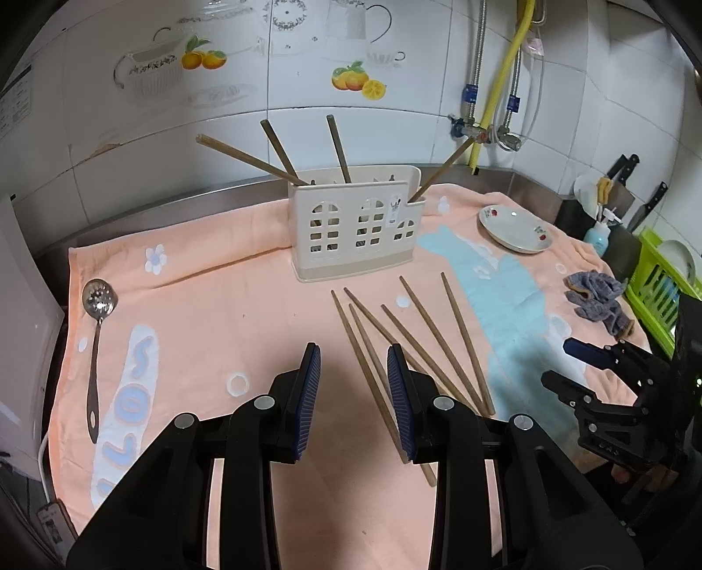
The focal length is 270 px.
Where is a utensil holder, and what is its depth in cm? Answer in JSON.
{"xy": [362, 226], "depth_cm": 34.7}
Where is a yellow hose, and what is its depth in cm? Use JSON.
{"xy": [488, 113], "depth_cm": 45.5}
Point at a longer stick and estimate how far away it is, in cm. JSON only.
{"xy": [452, 299], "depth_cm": 36.8}
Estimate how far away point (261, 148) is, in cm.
35.8
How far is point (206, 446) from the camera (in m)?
0.063
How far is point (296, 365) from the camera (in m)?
0.275
